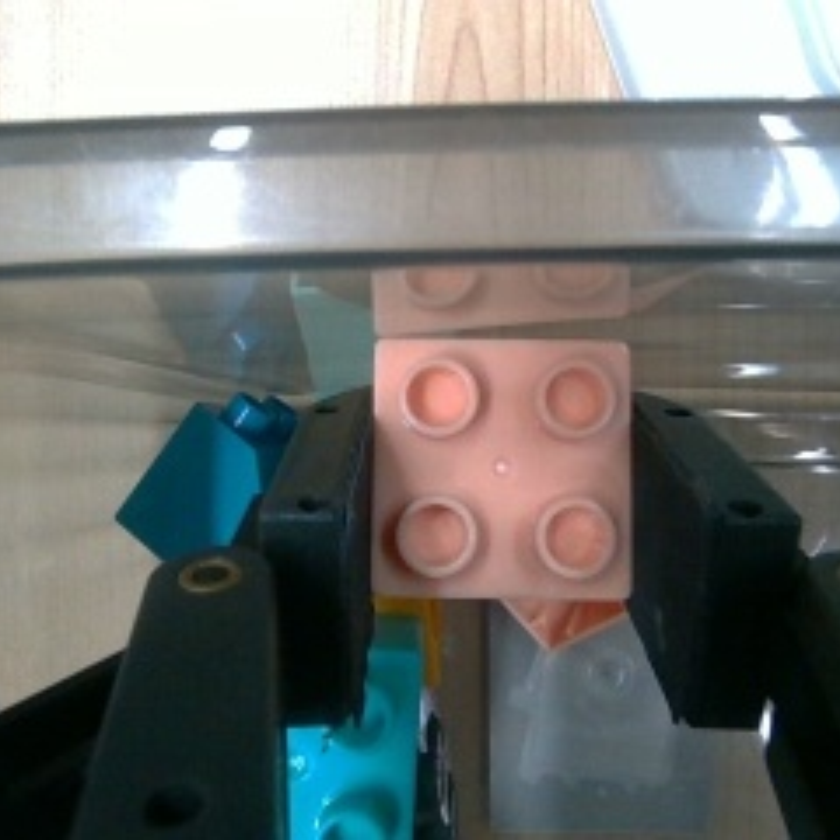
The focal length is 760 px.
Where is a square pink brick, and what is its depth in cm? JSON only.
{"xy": [498, 411], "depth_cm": 10.3}
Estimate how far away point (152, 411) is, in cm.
18.2
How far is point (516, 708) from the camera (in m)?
0.177
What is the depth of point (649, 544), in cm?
9.1
